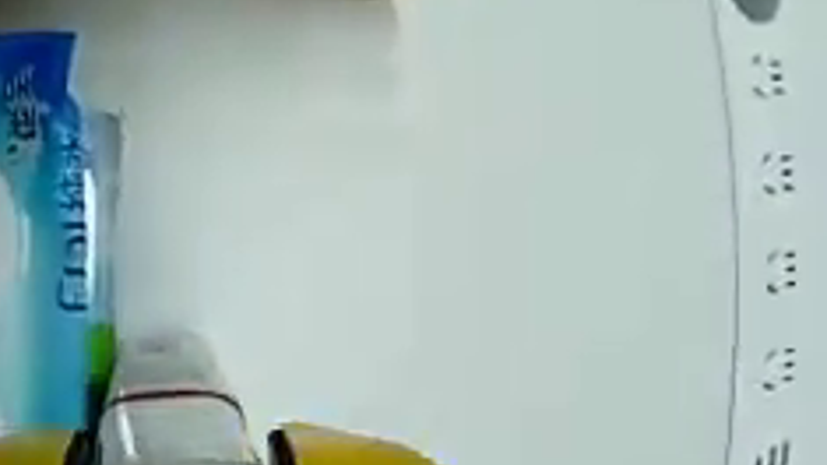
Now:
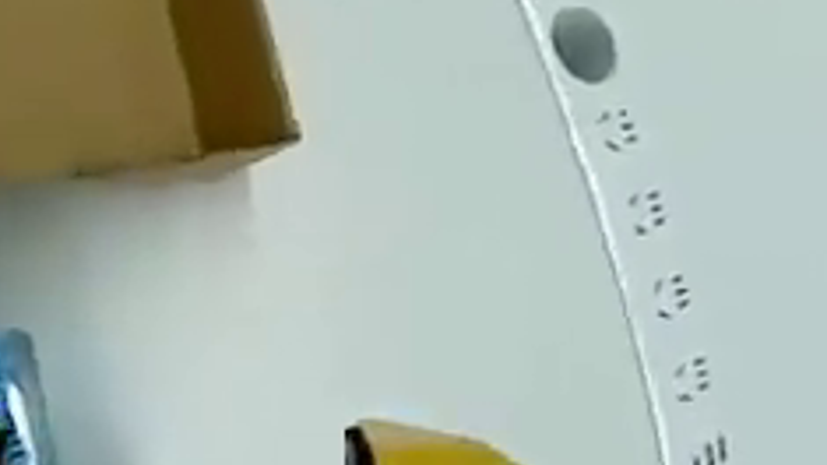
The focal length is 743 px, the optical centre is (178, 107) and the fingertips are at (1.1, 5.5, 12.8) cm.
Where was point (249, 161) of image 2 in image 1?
out of view
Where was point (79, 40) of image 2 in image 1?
out of view
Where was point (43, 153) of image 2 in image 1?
out of view
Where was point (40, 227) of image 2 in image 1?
[159, 1]
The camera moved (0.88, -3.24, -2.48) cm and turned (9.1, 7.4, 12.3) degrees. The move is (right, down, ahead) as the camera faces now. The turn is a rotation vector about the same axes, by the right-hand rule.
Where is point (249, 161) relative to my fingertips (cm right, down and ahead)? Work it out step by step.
Match in image 1: out of view, so can't triangulate
Estimated depth ≈ 25.8 cm
Right of the camera = (x - centre x) × depth / focal length = (249 - 178) × 25.8 / 743 = 2.5 cm
Down from the camera = (y - centre y) × depth / focal length = (161 - 107) × 25.8 / 743 = 1.9 cm
From the fingertips = (right, down, depth) - fingertips = (2.5, 1.9, 25.8) - (1.1, 5.5, 12.8) = (1.4, -3.6, 13.0) cm
If I closed now, would that point be between the fingertips? no
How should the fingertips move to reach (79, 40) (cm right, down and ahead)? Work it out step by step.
Match in image 1: out of view, so can't triangulate
Estimated depth ≈ 25.0 cm
Right of the camera = (x - centre x) × depth / focal length = (79 - 178) × 25.0 / 743 = -3.3 cm
Down from the camera = (y - centre y) × depth / focal length = (40 - 107) × 25.0 / 743 = -2.3 cm
From the fingertips = (right, down, depth) - fingertips = (-3.3, -2.3, 25.0) - (1.1, 5.5, 12.8) = (-4.4, -7.8, 12.2) cm
If I closed now, would that point be between the fingertips? no
